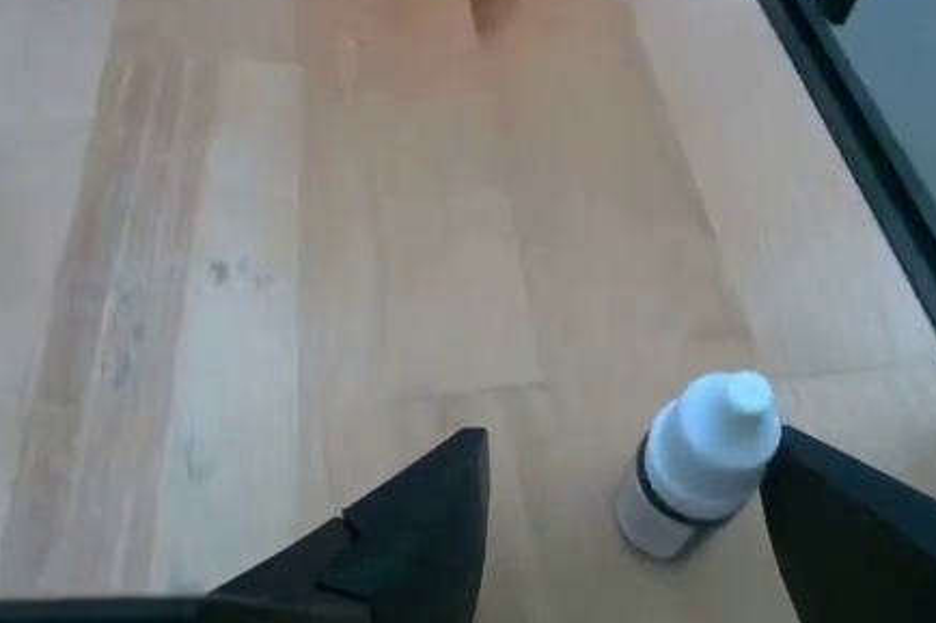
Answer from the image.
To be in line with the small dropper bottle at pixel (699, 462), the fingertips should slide 1.0 centimeters to the right.
